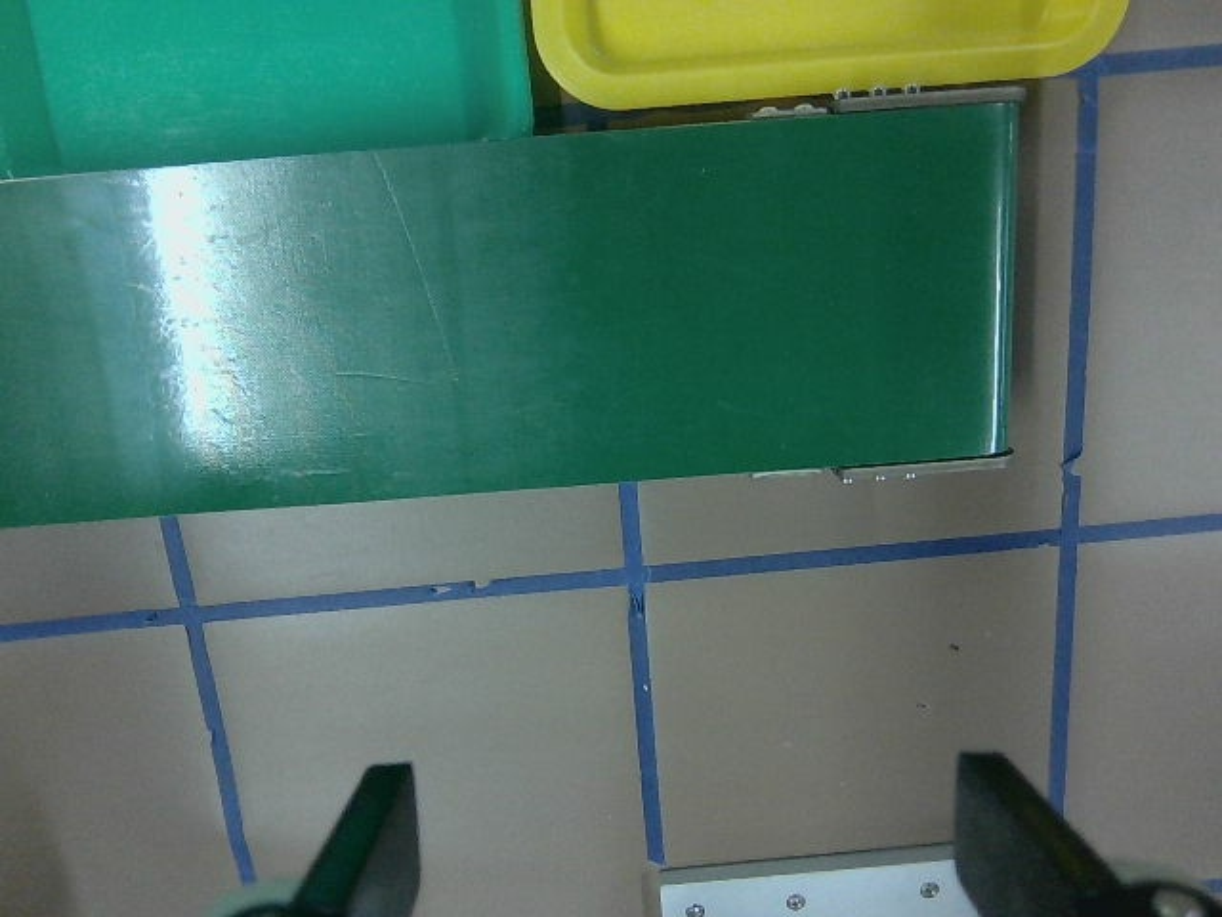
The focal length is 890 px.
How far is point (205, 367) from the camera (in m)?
0.384
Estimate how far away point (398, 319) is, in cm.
38.0
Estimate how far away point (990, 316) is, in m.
0.383
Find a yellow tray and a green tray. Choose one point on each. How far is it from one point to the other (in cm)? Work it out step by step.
Yellow tray: pixel (617, 52), depth ≈ 41.6 cm
Green tray: pixel (117, 85), depth ≈ 41.7 cm
Difference in the image plane ≈ 23.7 cm
Depth difference = 41.7 − 41.6 = 0.1 cm
Total distance = √(difference in the image plane² + depth difference²) = √(23.7² + 0.1²) = 23.7 cm
